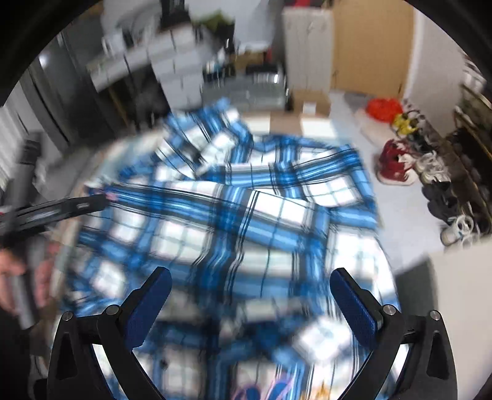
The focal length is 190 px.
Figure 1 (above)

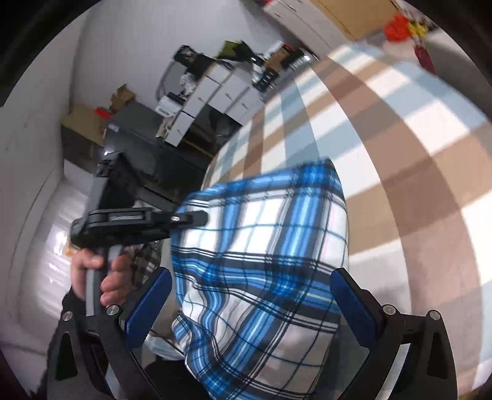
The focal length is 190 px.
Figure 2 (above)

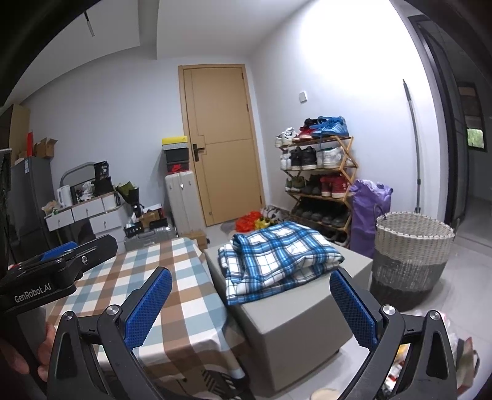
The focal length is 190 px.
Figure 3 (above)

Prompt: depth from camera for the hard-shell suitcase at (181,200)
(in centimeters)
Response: 171.1 centimetres

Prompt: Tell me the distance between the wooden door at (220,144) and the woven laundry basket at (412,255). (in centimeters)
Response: 213.9 centimetres

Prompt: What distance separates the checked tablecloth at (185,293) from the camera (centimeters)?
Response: 49.3 centimetres

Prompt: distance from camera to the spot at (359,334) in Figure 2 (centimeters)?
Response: 6.7 centimetres

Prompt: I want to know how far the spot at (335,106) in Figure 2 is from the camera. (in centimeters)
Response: 26.1 centimetres

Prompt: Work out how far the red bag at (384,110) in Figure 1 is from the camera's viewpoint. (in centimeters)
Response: 90.9 centimetres

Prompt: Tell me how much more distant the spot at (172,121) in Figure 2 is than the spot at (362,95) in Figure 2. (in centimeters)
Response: 116.7 centimetres

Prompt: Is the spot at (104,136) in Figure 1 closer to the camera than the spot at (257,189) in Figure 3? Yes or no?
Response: yes

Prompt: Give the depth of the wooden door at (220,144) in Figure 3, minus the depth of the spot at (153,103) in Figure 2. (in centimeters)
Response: 53.1 centimetres

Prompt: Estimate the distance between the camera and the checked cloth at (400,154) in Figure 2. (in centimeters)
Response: 14.6 centimetres

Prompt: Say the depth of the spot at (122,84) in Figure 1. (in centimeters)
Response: 102.4 centimetres

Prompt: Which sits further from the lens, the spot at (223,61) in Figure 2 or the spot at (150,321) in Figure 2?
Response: the spot at (223,61) in Figure 2

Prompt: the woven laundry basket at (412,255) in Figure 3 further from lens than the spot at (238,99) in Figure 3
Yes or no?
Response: no

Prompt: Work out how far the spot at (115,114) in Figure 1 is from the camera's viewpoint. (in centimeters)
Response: 114.8 centimetres

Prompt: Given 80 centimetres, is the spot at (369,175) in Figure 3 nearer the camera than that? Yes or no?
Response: no

